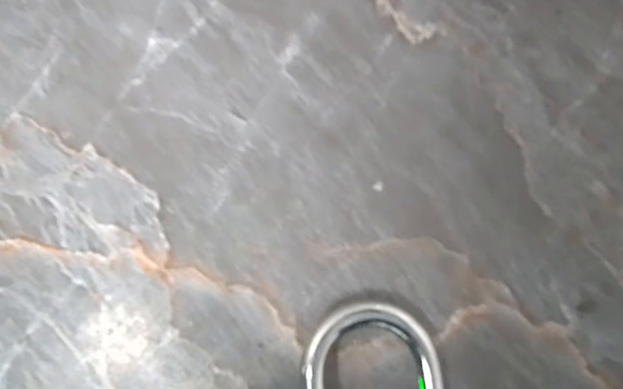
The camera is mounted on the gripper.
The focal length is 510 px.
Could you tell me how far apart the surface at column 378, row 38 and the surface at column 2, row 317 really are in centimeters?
9.0
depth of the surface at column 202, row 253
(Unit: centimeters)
10.1
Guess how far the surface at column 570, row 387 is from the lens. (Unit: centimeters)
9.3
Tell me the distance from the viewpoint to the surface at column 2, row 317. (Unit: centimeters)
10.2
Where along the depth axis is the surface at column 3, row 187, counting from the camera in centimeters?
10.5
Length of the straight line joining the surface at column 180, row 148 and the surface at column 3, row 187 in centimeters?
3.7
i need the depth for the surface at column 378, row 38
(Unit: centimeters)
10.3
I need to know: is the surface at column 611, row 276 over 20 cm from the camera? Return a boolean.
false
